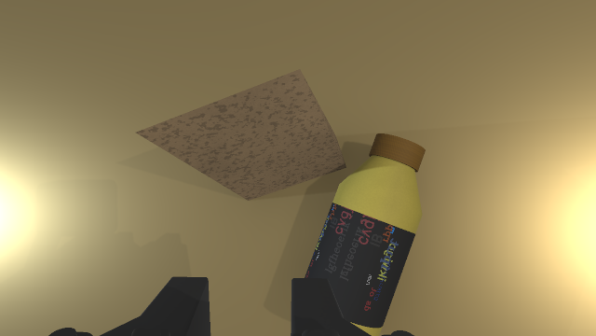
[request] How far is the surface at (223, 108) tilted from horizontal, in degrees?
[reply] ~79 deg
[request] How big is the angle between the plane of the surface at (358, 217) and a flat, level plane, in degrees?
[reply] ~16 deg
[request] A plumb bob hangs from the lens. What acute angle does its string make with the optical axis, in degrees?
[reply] ~14 deg
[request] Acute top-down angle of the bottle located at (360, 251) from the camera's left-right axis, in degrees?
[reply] ~69 deg
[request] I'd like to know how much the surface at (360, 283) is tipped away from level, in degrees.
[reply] ~14 deg
